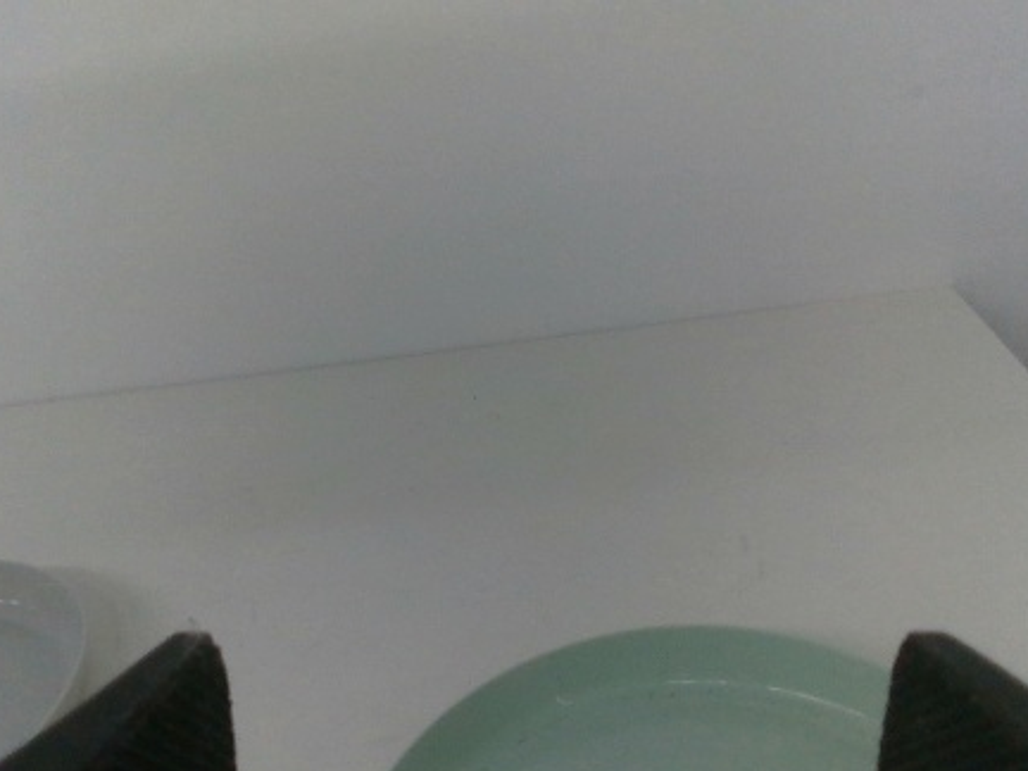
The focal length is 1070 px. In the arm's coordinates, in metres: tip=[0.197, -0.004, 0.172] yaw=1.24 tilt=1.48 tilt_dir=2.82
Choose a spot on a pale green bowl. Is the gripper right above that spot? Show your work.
Pale green bowl: at (672, 738)
Where the gripper would land: below the picture
Offset right in the picture ≈ 0.025 m
Offset up in the picture ≈ 0.174 m
Picture right, in the arm's axes = (cos(yaw), sin(yaw)) = (cos(1.24), sin(1.24)) = (0.325, 0.946)
Picture up, in the arm's axes = (-sin(yaw), cos(yaw)) = (-0.946, 0.325)
Move = offset right * picture right + offset up * picture up = 0.025 * (0.325, 0.946) + 0.174 * (-0.946, 0.325) = (-0.156, 0.080) m
Goal = tip + move = (0.197, -0.004) + (-0.156, 0.080) = (0.041, 0.076) m
Distance to move = sqrt((-0.156)^2 + 0.080^2) = 0.175 m
Lined up (within 0.02 m)? 0.175 >= 0.02, so no
